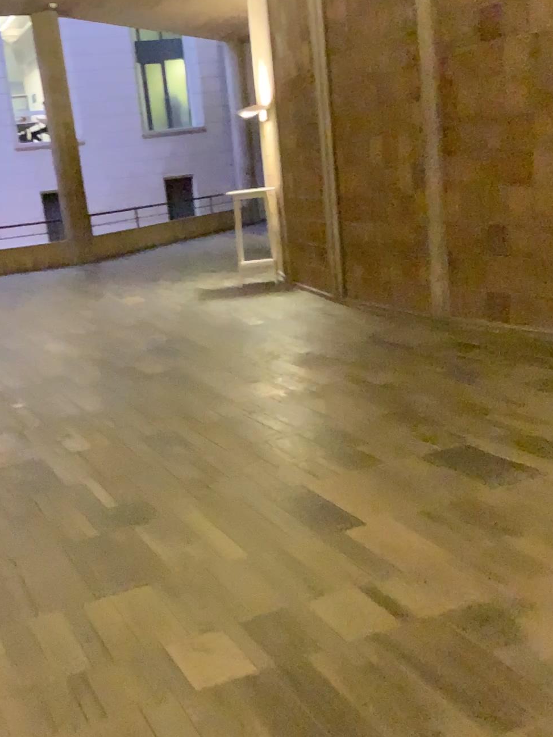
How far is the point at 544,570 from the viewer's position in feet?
10.2

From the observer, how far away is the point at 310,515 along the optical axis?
12.4ft

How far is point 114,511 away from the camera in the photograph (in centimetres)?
402

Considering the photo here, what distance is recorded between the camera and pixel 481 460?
4.29m

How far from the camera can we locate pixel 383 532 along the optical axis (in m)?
3.54

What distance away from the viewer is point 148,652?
2778 millimetres

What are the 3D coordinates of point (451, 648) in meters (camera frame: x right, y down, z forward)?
(0.51, 0.82, 2.65)

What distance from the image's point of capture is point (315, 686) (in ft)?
8.25

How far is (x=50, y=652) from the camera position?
2.84 m

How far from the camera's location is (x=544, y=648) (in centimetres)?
261
